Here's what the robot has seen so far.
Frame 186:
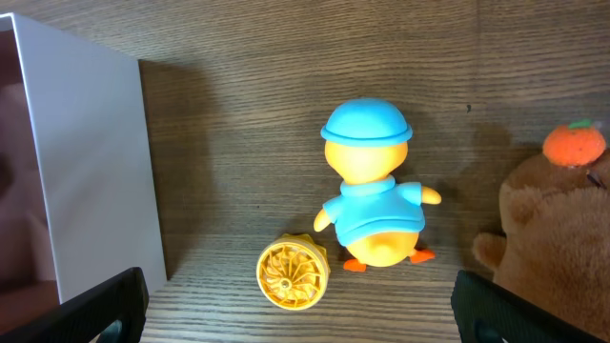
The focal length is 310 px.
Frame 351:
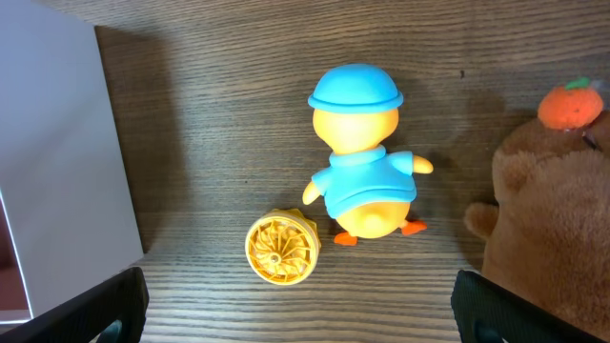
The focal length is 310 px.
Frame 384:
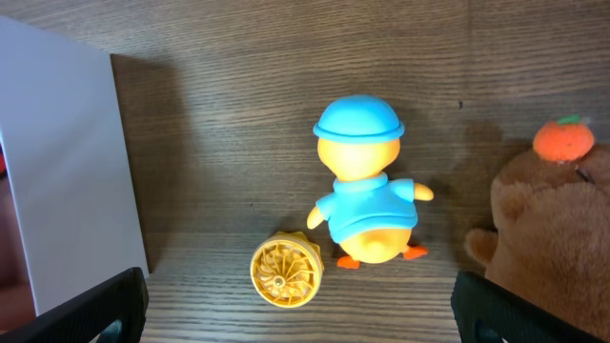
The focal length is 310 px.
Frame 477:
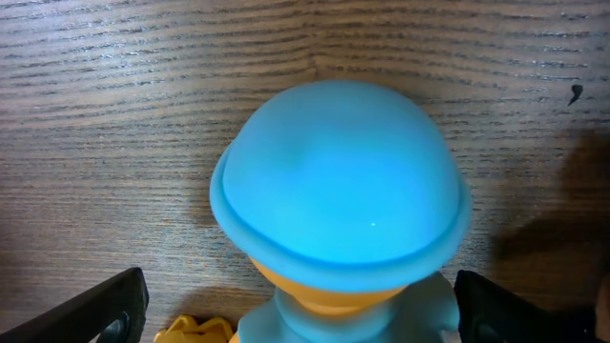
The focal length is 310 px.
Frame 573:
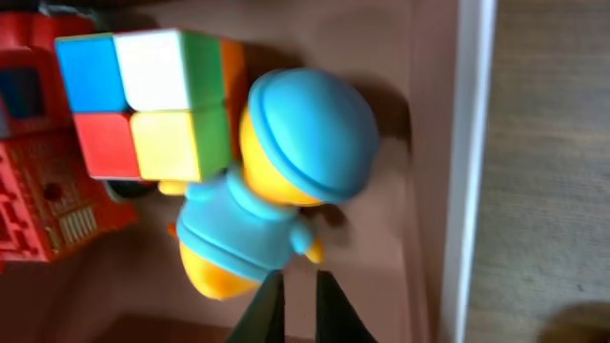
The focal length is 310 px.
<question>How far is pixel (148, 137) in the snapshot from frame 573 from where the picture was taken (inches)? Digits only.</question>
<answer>4.0</answer>
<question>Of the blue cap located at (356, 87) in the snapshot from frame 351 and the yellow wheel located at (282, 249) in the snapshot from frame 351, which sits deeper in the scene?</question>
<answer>yellow wheel</answer>
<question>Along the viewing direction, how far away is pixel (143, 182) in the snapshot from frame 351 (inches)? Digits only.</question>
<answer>9.8</answer>
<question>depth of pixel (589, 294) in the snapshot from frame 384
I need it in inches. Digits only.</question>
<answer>5.1</answer>
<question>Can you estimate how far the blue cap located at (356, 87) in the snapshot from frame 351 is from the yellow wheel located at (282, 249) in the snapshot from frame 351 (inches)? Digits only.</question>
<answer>4.5</answer>
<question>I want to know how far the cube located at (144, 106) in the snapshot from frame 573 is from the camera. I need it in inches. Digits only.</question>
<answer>3.8</answer>
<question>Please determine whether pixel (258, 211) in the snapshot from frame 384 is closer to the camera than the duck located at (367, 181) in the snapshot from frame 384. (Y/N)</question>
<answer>N</answer>
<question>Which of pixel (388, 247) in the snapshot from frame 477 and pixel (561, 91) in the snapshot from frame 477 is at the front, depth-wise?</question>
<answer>pixel (388, 247) in the snapshot from frame 477</answer>
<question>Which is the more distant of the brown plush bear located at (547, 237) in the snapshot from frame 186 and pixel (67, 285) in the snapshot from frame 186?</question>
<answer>pixel (67, 285) in the snapshot from frame 186</answer>
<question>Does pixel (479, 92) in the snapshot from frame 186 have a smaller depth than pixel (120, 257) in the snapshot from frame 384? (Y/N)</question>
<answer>Y</answer>
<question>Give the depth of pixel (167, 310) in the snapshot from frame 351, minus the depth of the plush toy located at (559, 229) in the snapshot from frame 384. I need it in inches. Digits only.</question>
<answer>4.8</answer>
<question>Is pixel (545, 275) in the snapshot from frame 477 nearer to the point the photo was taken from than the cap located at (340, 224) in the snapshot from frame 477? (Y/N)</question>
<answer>N</answer>
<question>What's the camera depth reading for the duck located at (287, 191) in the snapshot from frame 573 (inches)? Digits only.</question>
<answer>4.0</answer>
